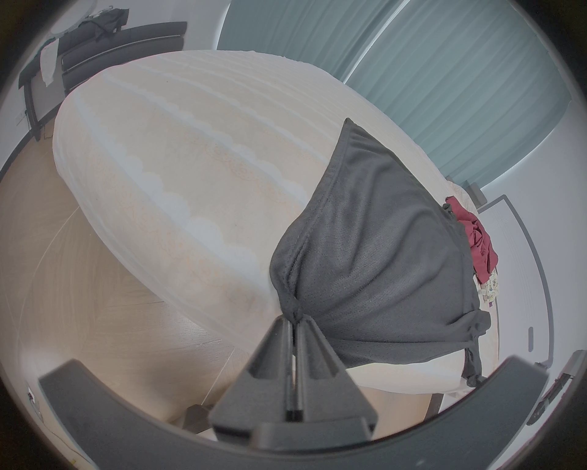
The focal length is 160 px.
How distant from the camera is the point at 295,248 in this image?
112 millimetres

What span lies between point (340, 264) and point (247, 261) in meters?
0.073

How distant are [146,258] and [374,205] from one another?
0.228 m

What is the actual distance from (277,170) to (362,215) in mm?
96

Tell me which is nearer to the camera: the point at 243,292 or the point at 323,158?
the point at 243,292

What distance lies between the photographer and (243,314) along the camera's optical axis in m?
0.096

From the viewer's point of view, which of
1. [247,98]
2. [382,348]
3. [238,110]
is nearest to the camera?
[382,348]

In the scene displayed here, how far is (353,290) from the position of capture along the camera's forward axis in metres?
0.123

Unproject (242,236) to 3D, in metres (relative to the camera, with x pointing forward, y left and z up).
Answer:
(0.102, 0.033, -0.001)

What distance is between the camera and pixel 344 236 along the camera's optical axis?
13.7 cm

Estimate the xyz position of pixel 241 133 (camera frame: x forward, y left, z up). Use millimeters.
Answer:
(143, 53, 104)

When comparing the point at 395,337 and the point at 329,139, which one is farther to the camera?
the point at 329,139

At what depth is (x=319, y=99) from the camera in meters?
0.319

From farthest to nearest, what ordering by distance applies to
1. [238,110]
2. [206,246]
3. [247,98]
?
[247,98] > [238,110] > [206,246]

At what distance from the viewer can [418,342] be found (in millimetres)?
141

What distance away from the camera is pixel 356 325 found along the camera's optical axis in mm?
119

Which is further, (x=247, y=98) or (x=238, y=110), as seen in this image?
(x=247, y=98)

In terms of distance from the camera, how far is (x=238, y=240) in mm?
100

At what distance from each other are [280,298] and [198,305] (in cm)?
6.0

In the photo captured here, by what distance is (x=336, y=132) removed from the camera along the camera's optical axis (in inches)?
9.61

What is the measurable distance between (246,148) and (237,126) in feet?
0.133

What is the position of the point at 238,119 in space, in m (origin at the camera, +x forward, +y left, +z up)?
(0.153, 0.062, 0.132)

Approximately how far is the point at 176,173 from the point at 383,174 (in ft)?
0.877
